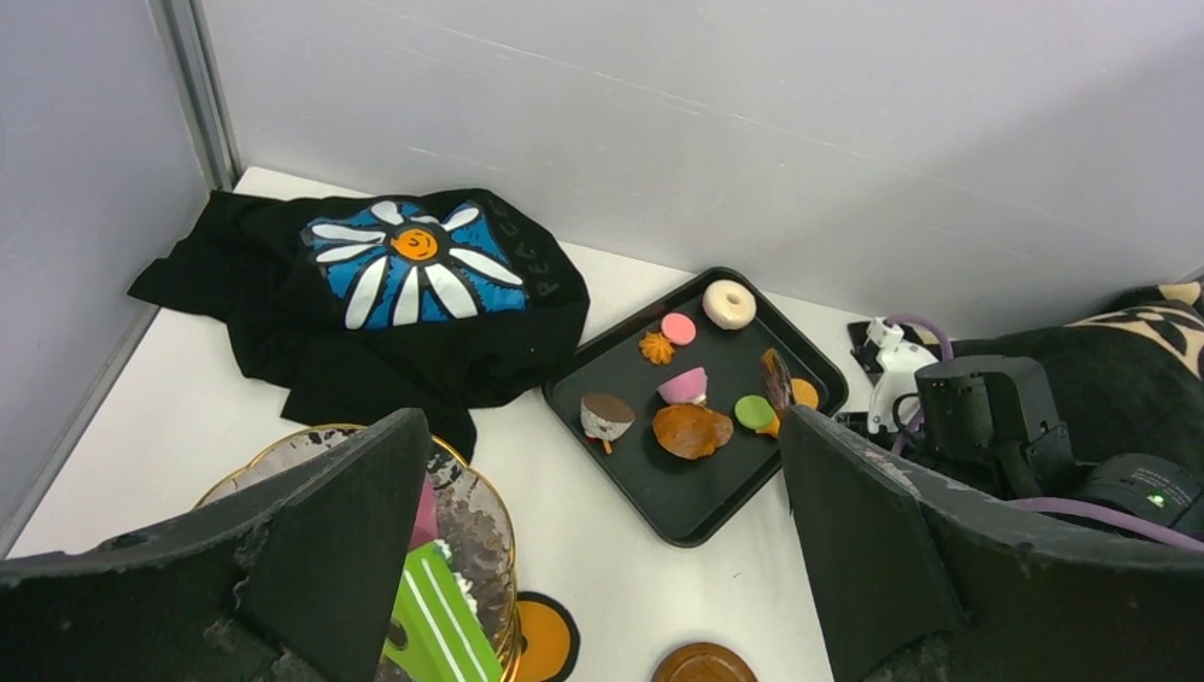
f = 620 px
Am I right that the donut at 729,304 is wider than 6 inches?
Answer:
nope
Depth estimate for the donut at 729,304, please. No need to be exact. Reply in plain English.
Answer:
30 inches, roughly.
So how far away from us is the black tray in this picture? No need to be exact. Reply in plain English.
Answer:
The depth is 25 inches.
